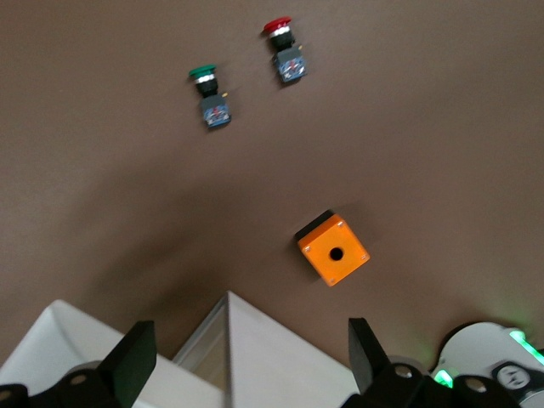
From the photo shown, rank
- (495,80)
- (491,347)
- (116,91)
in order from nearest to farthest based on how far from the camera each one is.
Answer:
(116,91)
(495,80)
(491,347)

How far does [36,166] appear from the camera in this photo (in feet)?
1.49

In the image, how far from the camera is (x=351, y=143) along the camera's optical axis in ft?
1.65

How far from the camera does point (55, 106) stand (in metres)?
0.44

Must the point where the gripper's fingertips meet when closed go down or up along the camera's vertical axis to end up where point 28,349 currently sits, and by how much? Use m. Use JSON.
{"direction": "down", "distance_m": 0.066}

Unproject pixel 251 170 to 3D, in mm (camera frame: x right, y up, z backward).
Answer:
(-34, 52, -494)

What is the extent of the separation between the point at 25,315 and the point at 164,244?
0.24 m

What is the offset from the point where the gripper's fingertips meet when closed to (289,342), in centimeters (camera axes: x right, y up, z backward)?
(3.5, -15.7, -35.6)

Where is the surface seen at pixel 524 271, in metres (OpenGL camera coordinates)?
(0.460, -0.122, -0.599)

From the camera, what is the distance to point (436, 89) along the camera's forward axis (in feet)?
1.63

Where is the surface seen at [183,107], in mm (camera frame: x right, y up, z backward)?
(-127, 137, -460)

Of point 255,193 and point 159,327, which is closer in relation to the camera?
point 255,193

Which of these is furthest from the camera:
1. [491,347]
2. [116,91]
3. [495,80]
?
[491,347]

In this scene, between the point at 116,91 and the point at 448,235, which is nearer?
the point at 116,91

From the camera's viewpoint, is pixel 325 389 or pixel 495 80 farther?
pixel 495 80

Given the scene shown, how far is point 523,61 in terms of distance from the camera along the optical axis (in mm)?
501

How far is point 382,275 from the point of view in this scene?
1.856 ft

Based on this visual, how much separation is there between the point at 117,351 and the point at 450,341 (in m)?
0.65

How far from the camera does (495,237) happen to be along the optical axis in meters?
0.57

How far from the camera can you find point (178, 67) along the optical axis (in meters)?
0.45

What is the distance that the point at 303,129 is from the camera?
0.49 m

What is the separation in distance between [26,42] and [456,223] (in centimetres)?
68.8

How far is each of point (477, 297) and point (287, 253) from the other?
1.216ft

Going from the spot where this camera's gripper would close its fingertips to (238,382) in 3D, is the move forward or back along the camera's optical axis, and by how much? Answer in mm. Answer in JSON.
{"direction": "forward", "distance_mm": 171}

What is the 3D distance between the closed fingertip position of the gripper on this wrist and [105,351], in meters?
0.19

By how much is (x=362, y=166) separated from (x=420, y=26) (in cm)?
21.5

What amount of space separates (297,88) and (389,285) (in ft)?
1.19
